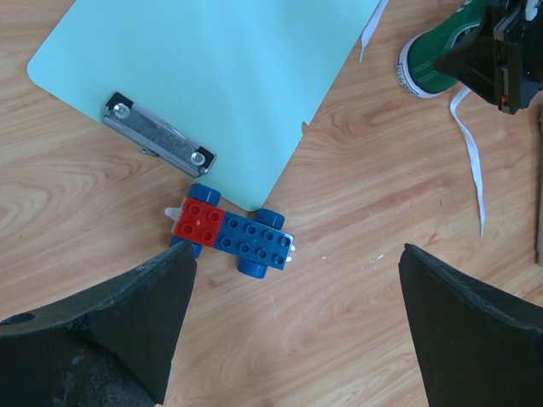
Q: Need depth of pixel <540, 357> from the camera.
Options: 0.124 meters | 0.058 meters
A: 0.058 meters
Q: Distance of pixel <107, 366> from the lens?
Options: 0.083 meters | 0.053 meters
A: 0.083 meters
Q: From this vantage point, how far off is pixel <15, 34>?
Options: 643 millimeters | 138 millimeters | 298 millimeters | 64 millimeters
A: 298 millimeters
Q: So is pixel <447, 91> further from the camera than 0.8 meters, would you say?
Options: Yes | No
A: No
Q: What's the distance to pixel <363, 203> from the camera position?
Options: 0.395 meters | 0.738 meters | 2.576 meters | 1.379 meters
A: 0.395 meters
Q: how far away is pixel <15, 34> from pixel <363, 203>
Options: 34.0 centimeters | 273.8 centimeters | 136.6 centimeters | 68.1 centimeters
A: 34.0 centimeters
